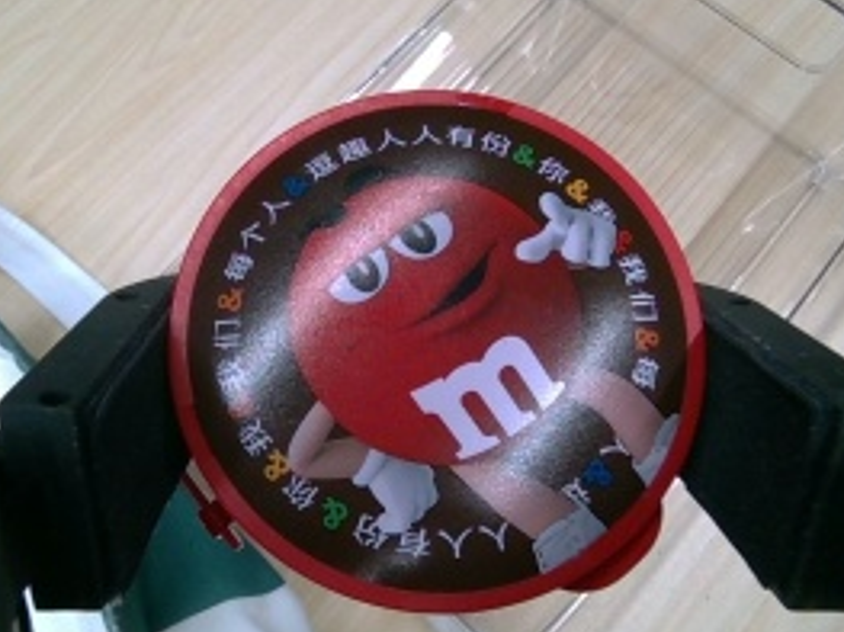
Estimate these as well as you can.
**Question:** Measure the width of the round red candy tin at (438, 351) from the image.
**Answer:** approximately 2.3 in

